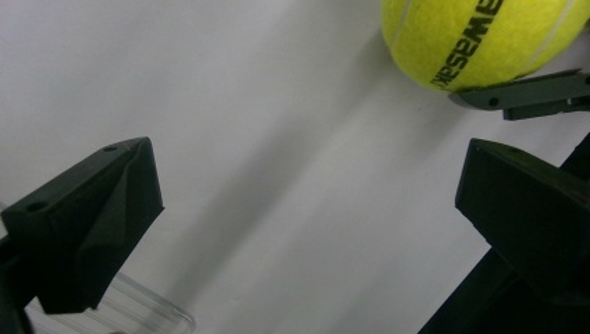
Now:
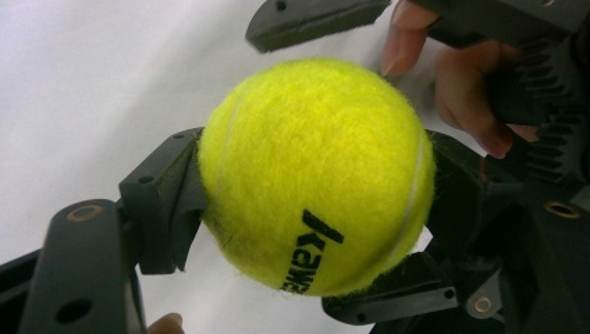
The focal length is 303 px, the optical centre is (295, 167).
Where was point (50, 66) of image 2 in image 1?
out of view
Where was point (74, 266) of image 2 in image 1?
on the gripper
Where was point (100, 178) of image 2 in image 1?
[243, 62]
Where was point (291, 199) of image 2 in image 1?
out of view
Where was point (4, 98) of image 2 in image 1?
out of view
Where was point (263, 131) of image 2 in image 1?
out of view
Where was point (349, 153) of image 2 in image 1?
out of view
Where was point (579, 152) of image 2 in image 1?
out of view
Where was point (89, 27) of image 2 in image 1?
out of view
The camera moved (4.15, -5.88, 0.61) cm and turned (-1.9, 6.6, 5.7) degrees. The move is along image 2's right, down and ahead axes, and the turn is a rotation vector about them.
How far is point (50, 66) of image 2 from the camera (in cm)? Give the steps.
In image 1: out of view, so can't triangulate
Estimated depth ≈ 12.5 cm
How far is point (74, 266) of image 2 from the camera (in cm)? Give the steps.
In image 1: it moves with the camera, so can't triangulate
Estimated depth ≈ 5.4 cm
